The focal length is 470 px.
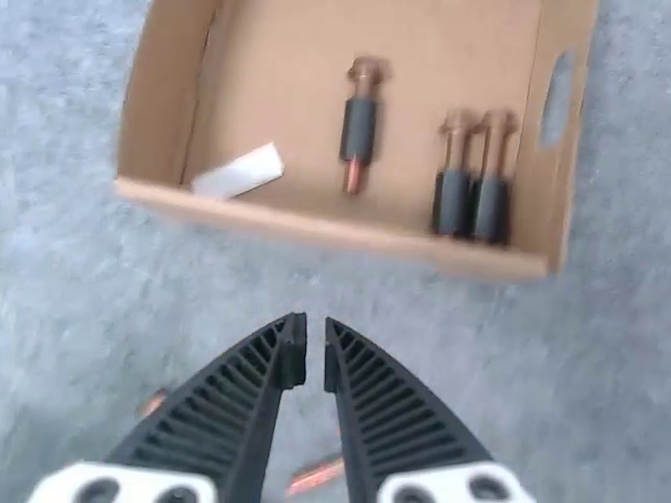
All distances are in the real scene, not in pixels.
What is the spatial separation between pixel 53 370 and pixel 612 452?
0.983ft

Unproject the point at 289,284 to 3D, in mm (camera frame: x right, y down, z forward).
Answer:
(-31, 18, 259)

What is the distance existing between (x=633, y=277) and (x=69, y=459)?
1.042 ft

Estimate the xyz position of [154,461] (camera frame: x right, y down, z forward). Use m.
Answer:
(-0.032, 0.035, 0.080)

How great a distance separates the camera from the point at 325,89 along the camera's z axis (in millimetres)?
270

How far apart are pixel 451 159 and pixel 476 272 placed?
0.063m

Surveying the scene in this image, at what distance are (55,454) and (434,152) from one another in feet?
0.861

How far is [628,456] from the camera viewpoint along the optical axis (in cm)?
24.7

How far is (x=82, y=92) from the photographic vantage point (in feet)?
0.894

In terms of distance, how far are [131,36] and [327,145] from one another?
133 millimetres

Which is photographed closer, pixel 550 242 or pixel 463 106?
pixel 550 242

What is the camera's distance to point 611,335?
0.253m

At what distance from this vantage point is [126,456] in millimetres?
79

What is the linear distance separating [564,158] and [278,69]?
16.2cm

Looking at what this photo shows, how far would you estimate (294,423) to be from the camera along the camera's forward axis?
252 millimetres

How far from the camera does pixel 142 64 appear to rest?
0.213 meters

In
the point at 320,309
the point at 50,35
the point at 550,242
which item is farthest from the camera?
the point at 50,35

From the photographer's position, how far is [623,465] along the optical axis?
0.246 metres

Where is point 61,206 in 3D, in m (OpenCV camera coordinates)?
(-0.159, -0.025, 0.265)

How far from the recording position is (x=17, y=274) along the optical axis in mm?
262

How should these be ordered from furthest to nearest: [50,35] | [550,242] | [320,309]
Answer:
1. [50,35]
2. [320,309]
3. [550,242]

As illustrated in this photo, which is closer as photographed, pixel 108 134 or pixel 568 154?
pixel 568 154

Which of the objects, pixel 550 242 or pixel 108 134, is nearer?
pixel 550 242
